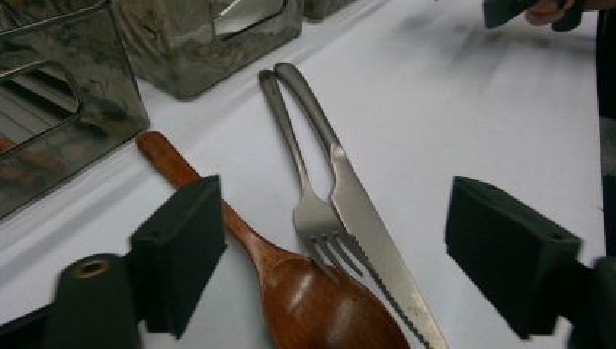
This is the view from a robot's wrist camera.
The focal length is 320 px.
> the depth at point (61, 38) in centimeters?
Maybe 13.7cm.
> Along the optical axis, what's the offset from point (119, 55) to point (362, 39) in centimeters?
Point (362, 39) is farther by 14.6cm.
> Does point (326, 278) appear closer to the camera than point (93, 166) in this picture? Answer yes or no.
Yes.
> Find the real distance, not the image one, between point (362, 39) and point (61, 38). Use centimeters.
It's about 24.7cm.
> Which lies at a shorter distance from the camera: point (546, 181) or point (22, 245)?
Closer: point (22, 245)
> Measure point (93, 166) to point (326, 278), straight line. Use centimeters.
About 14.5cm.
